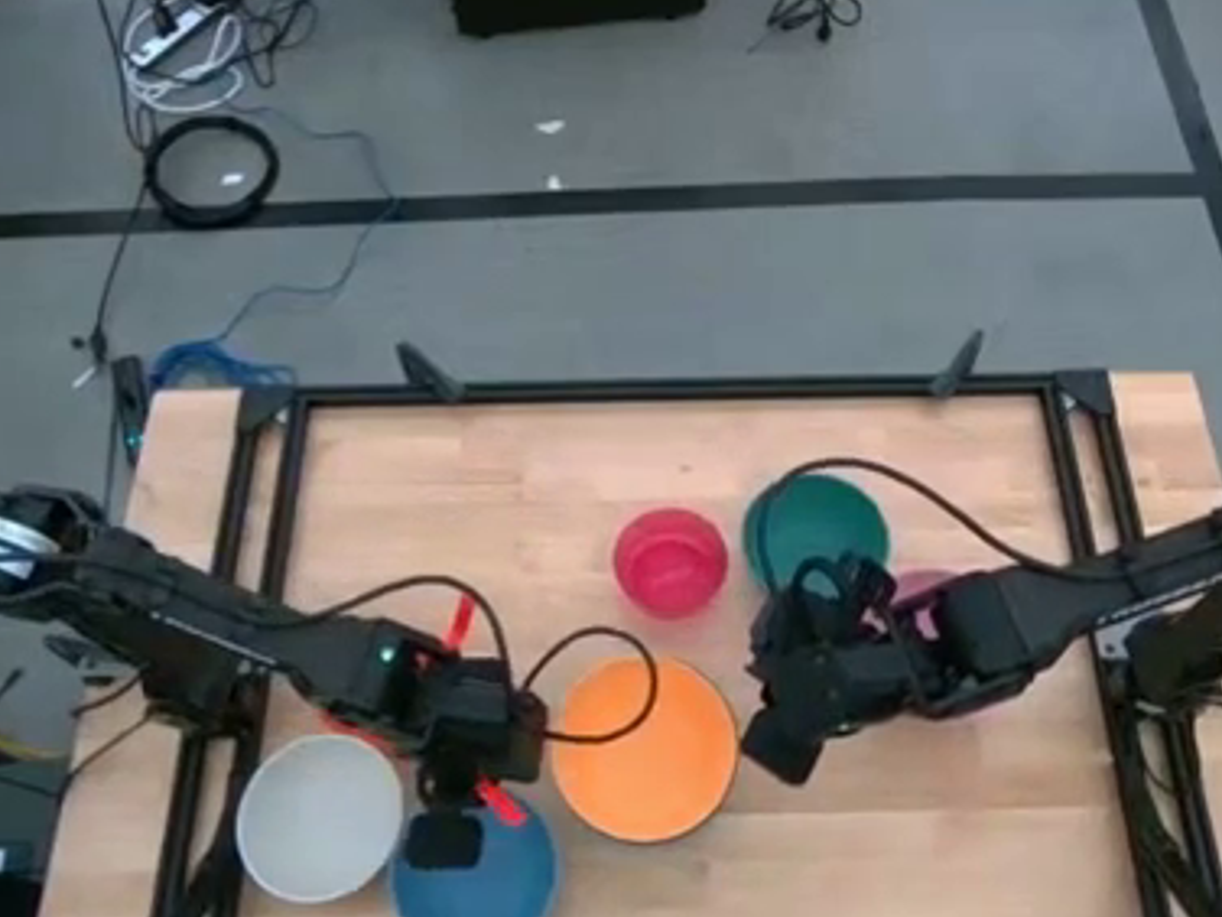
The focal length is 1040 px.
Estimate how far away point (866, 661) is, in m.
0.653
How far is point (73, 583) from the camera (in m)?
0.661
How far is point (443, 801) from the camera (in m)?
0.864
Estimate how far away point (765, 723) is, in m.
0.767
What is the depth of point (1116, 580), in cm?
64.7
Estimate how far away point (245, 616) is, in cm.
70.5
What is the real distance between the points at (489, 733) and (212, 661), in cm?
29.9
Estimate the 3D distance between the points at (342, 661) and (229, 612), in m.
0.082
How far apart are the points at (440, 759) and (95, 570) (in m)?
0.297
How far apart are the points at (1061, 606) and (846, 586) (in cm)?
18.9
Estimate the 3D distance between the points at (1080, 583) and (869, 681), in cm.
14.6
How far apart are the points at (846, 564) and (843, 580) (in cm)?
1.4
